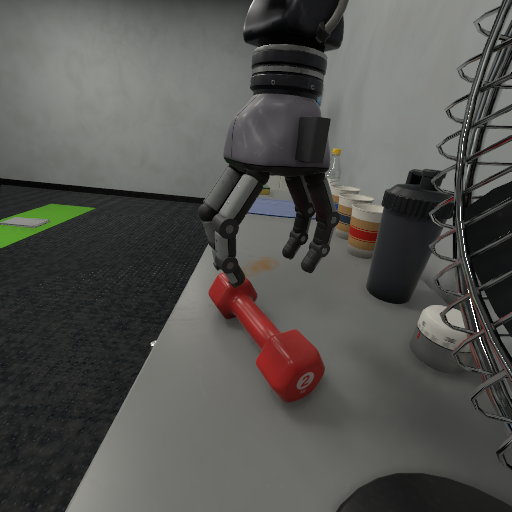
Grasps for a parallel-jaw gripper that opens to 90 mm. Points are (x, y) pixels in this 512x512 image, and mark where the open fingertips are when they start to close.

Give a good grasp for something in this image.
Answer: [[245, 368], [331, 369]]

